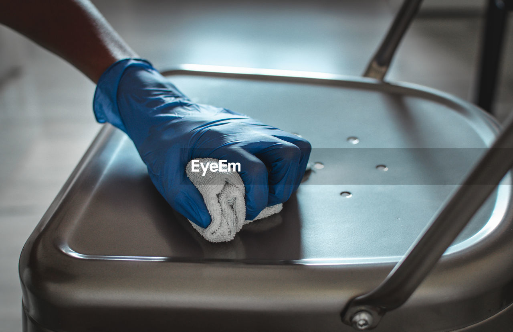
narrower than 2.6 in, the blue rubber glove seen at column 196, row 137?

no

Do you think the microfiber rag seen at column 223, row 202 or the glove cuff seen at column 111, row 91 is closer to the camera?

the microfiber rag

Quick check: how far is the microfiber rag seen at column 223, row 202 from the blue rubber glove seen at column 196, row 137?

2.8 in

